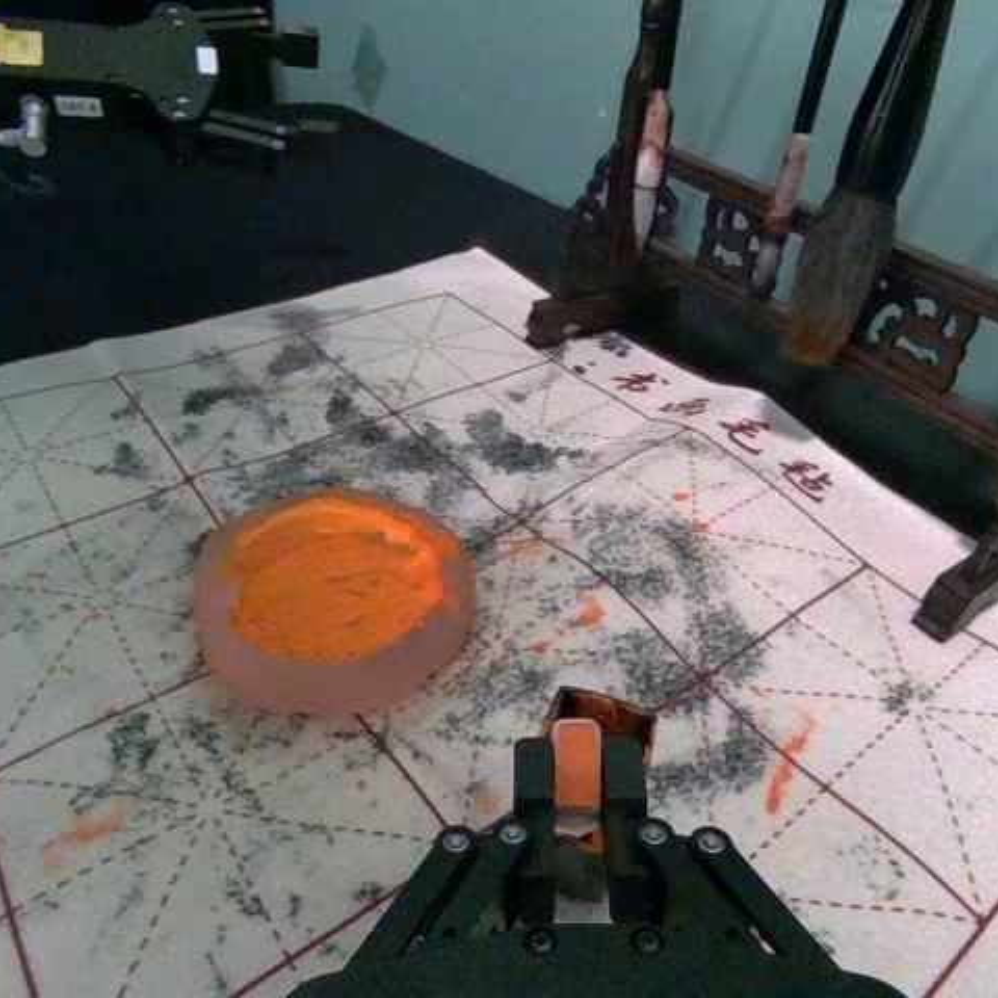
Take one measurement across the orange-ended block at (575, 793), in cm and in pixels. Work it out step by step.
Physical span ~ 2.2 cm
Opposite edges: (575, 718), (575, 836)
Span in the image = 836 - 718 = 118 px
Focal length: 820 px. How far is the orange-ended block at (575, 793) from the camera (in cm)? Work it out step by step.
Distance from the camera = focal length * physical span / span in the image = 820 * 2.2 / 118 = 15.3 cm
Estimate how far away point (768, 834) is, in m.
0.23
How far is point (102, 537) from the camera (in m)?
0.31
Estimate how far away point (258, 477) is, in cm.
34.6
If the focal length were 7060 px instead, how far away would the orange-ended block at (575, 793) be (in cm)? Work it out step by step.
Distance from the camera = focal length * physical span / span in the image = 7060 * 2.2 / 118 = 131.6 cm
